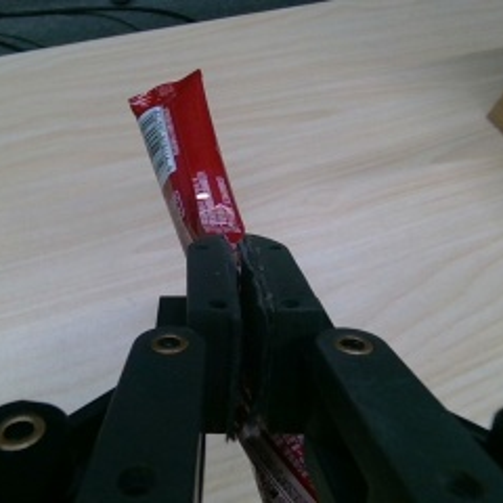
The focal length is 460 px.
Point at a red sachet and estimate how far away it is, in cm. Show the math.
Location: (170, 112)
Edge pixels: (155, 175), (219, 157)
Size in pixels = √((219 − 155)² + (175 − 157)²) = 66 px
Physical size ≈ 1.9 cm
Depth = focal length × physical size ÷ size in pixels = 460 × 1.9 ÷ 66 = 13.2 cm
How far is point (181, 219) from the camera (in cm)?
12.4
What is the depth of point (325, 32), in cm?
32.7
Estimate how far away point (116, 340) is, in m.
0.199
